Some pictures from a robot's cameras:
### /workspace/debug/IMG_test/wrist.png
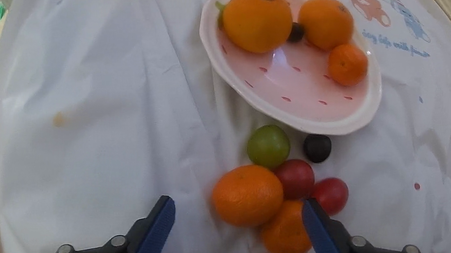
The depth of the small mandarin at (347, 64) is 16.3 cm.
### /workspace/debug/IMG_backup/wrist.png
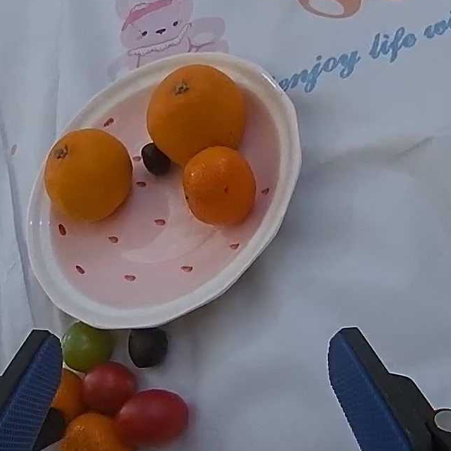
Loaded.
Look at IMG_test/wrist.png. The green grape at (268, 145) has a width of 3.3 cm.
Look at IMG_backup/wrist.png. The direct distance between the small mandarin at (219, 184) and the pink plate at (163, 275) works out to 6.9 cm.
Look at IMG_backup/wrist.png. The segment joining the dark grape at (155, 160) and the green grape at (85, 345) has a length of 12.7 cm.
